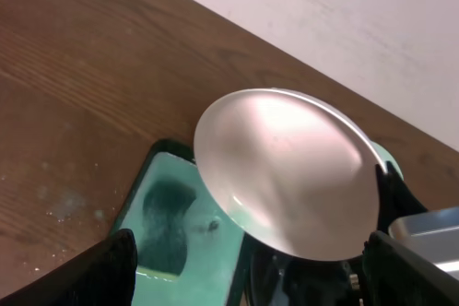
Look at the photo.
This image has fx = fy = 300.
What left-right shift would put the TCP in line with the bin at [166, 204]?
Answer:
12.2 cm to the left or so.
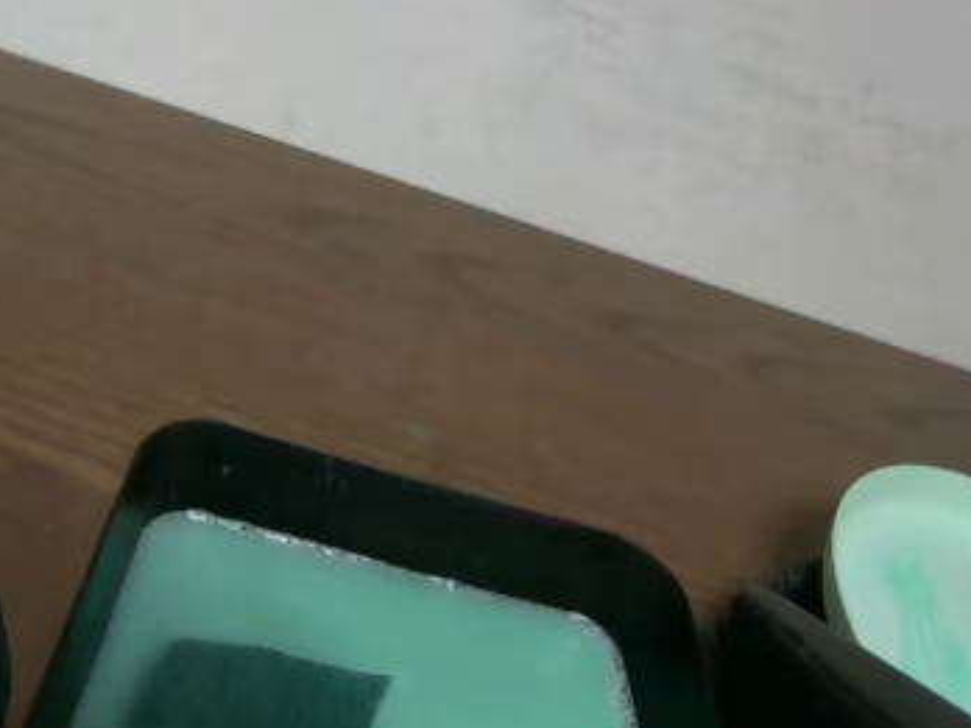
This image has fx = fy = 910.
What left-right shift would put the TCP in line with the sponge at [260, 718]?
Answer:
2.8 cm to the left or so.
